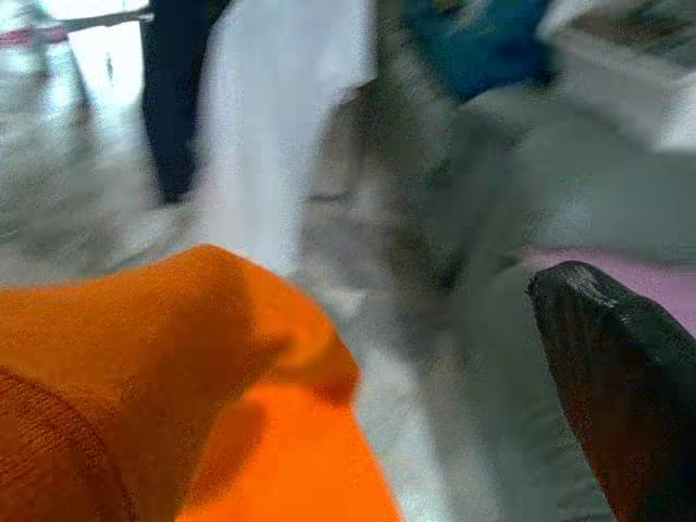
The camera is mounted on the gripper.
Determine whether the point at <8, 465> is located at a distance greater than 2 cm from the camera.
Yes

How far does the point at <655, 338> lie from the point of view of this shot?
Looks like 6.6 cm.

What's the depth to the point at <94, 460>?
I'd say 6.8 cm.

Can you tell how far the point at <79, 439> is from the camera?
Approximately 6.7 cm.

